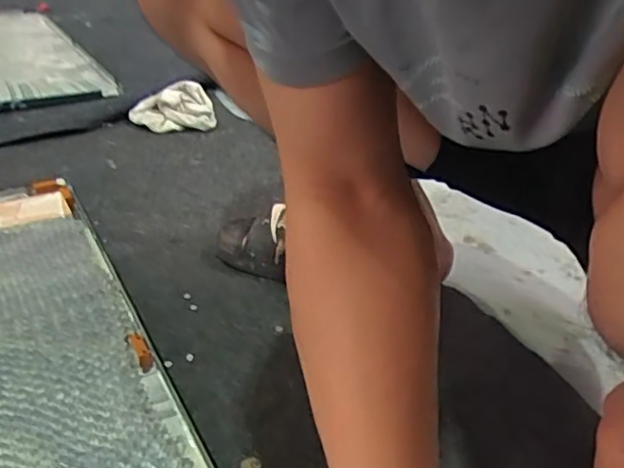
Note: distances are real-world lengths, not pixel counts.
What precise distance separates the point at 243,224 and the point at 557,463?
44.6cm

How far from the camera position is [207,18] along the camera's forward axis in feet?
1.455

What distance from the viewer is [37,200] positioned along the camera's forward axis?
799 mm

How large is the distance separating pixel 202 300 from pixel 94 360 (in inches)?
5.77

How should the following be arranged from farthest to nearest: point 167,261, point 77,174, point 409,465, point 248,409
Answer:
point 77,174
point 167,261
point 248,409
point 409,465

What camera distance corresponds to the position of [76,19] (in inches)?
60.14

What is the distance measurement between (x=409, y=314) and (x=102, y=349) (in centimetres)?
36.4

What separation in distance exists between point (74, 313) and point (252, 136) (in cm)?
47.1

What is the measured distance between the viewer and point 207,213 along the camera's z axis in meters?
0.827

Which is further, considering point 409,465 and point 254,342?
point 254,342

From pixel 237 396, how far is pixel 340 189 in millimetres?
286

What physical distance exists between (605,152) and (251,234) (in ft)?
1.700

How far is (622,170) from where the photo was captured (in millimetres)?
222

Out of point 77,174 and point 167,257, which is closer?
point 167,257

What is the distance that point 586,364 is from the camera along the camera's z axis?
2.119 ft

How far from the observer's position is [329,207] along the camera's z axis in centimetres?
36.6

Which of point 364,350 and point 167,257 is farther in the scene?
point 167,257

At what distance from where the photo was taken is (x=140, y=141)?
3.303 feet

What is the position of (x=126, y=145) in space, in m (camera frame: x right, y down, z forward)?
(-0.311, -0.148, 0.994)

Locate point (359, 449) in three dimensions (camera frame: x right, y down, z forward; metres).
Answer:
(0.024, 0.111, 0.309)

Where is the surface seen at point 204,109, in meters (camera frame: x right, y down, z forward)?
(-0.189, -0.217, 1.046)

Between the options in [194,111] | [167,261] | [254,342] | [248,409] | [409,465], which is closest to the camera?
[409,465]

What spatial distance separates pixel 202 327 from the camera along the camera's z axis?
0.647 metres
